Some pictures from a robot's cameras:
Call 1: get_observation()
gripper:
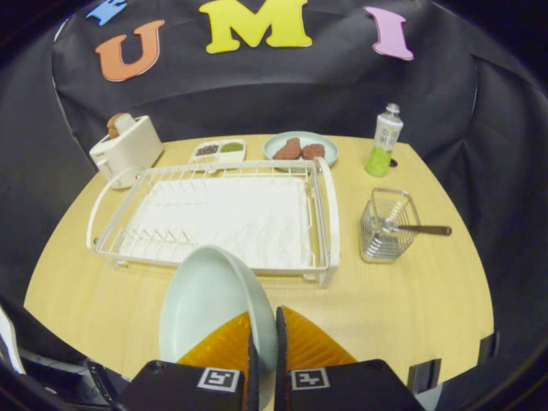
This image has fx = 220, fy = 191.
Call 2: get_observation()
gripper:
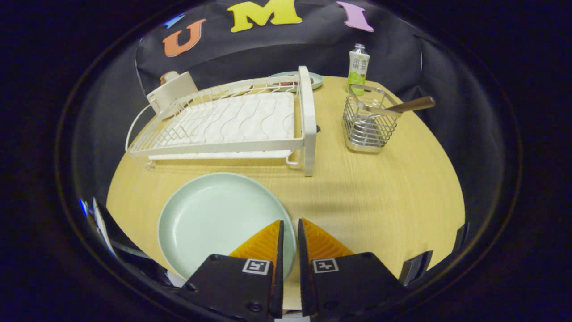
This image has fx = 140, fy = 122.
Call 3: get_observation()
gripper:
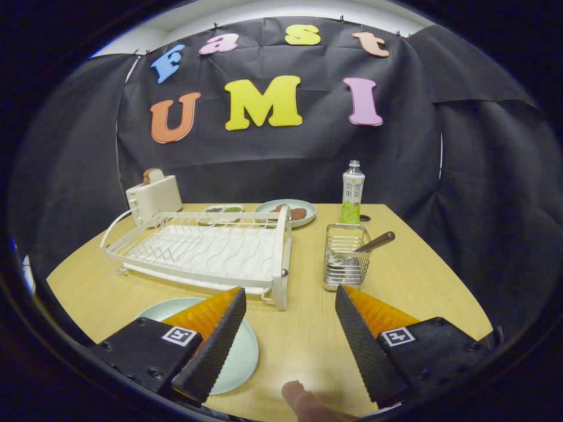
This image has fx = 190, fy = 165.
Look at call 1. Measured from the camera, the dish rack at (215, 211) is 16.9 inches away.
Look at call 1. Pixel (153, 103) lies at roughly 25.5 inches from the camera.
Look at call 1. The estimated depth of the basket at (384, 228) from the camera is 11.5 inches.
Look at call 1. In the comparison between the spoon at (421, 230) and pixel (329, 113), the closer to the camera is the spoon at (421, 230).
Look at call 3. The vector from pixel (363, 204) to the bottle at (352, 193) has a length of 11.9 inches.
